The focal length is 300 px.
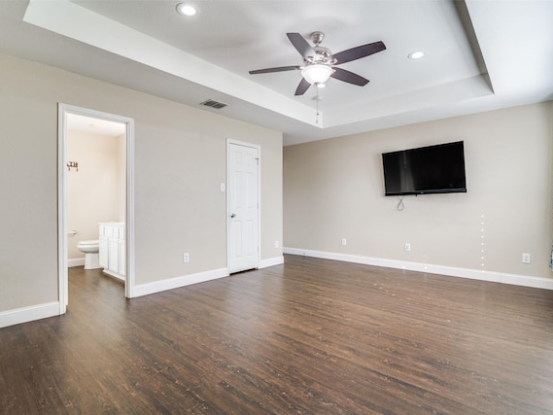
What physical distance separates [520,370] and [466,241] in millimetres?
2917

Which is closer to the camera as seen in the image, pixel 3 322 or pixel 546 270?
pixel 3 322

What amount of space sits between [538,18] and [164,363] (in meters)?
3.76

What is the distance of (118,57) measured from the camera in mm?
2807

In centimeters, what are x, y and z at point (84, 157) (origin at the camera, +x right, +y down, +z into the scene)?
(-376, -97, 582)

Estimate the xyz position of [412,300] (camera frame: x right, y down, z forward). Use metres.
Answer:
(1.61, 1.10, 3.49)

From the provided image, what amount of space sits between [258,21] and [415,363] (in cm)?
308

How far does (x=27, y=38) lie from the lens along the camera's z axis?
2.50m

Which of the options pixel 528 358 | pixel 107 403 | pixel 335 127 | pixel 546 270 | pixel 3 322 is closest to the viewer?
pixel 107 403

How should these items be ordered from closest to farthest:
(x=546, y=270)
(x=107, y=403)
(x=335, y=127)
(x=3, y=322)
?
(x=107, y=403)
(x=3, y=322)
(x=546, y=270)
(x=335, y=127)

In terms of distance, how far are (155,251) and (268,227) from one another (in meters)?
2.21

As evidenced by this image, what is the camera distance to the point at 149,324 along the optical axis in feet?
9.29

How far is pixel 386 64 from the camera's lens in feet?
11.6

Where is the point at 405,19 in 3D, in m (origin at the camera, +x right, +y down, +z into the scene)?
(1.17, -1.69, 2.67)

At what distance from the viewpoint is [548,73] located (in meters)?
3.12

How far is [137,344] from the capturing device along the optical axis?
2.42 metres

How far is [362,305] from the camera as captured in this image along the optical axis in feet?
10.9

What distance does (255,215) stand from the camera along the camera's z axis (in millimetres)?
5244

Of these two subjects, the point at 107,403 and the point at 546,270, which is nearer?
the point at 107,403

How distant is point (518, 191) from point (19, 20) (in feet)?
19.1

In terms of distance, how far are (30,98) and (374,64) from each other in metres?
3.68

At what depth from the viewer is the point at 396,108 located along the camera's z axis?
14.8 feet
